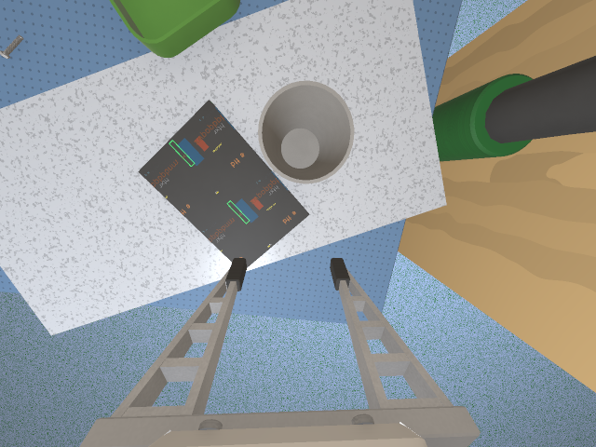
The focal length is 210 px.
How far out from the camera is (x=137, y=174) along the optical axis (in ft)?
0.862

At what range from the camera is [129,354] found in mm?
1278

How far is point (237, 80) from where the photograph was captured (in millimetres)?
244

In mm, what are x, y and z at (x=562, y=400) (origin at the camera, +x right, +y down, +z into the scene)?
(1891, 1270, 1512)

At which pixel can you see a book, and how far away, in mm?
[223, 186], 262 mm

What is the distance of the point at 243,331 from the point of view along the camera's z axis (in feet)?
4.176

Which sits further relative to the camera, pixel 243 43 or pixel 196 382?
pixel 243 43

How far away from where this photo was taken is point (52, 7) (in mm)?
223

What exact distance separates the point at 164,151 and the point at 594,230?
586 millimetres

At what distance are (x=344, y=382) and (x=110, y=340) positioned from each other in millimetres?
1467

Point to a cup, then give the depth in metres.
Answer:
(305, 132), 0.256 metres

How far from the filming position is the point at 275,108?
0.567ft

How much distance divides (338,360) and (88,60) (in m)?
1.617

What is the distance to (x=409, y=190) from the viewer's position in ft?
0.923

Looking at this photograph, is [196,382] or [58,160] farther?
[58,160]

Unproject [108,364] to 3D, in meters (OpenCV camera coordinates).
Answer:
(-1.156, 0.861, 1.289)

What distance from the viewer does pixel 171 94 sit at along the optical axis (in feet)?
0.801

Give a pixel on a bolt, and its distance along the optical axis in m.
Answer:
[11, 47], 0.225 m

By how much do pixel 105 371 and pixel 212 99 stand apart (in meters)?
1.840

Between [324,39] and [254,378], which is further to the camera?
[254,378]
